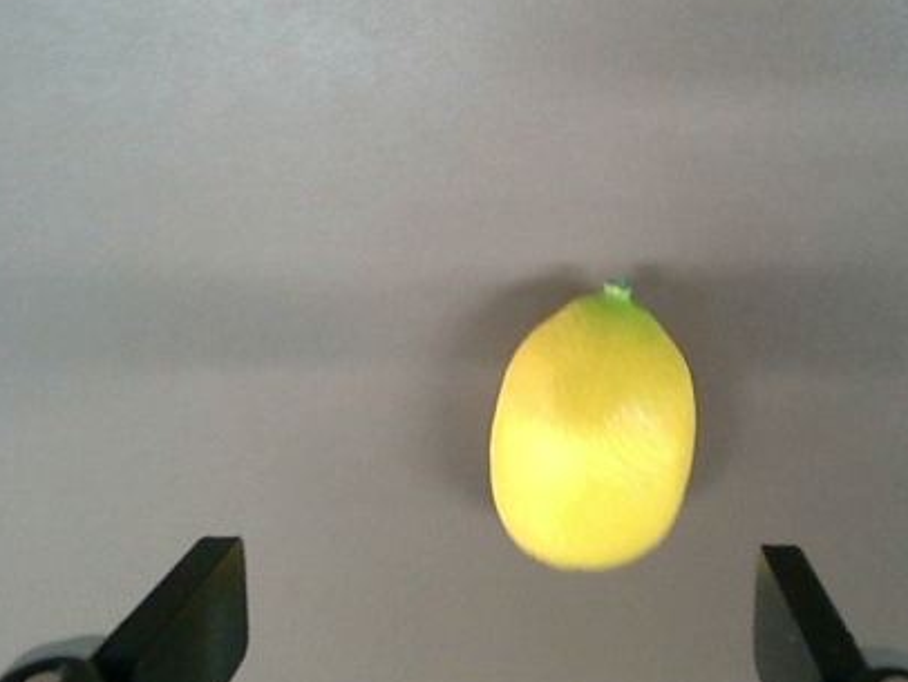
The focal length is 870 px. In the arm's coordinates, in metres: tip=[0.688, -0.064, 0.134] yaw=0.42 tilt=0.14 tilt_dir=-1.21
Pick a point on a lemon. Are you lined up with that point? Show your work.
Lemon: at (591, 430)
Where the gripper would land: (524, 400)
Offset right in the image ~ 0.019 m
Offset up in the image ~ -0.005 m
Image right, in the arm's axes = (cos(yaw), sin(yaw)) = (cos(0.42), sin(0.42)) = (0.913, 0.408)
Image up, in the arm's axes = (-sin(yaw), cos(yaw)) = (-0.408, 0.913)
Move = offset right * image right + offset up * image up = 0.019 * (0.913, 0.408) + (-0.005) * (-0.408, 0.913) = (0.019, 0.003) m
New position = tip + move = (0.688, -0.064) + (0.019, 0.003) = (0.707, -0.061) m
Length of the move = sqrt(0.019**2 + 0.003**2) = 0.019 m
Lined up (within 0.02 m)? 0.019 < 0.02, so yes
